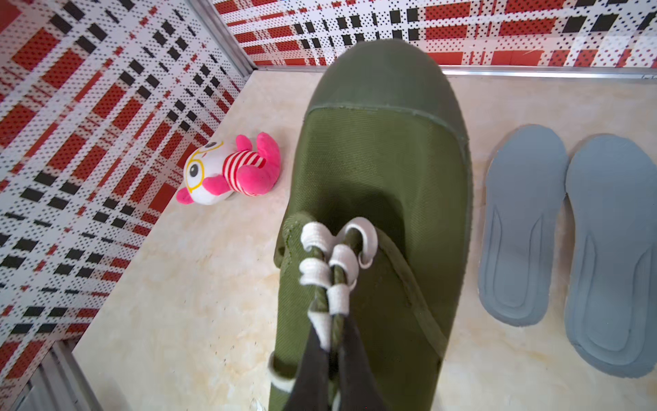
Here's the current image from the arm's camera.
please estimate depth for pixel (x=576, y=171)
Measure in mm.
roughly 284 mm
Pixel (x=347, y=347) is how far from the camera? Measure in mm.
roughly 72 mm
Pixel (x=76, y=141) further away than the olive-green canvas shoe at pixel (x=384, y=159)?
yes
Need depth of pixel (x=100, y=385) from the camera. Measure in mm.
roughly 393 mm
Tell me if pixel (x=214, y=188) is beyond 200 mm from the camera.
yes
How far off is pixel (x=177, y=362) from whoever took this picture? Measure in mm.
roughly 363 mm
